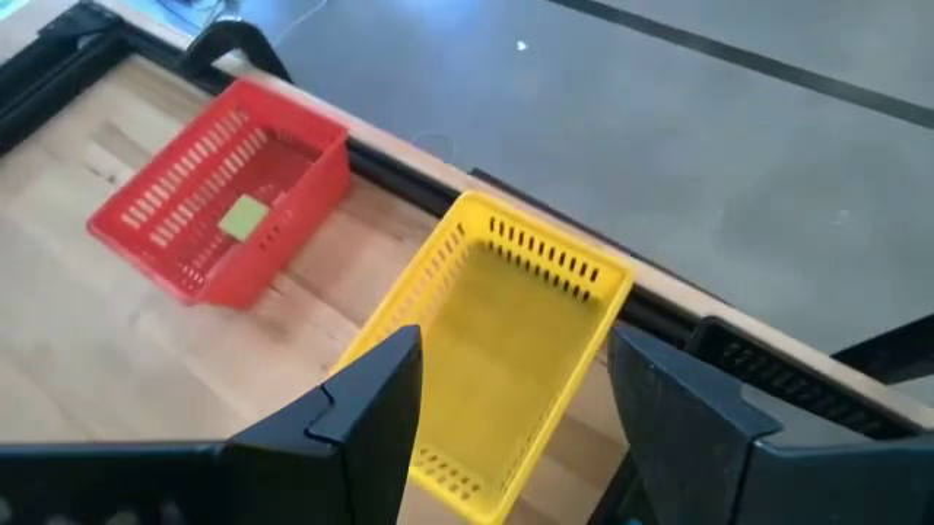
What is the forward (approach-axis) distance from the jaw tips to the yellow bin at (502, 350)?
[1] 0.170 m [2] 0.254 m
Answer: [1] 0.170 m
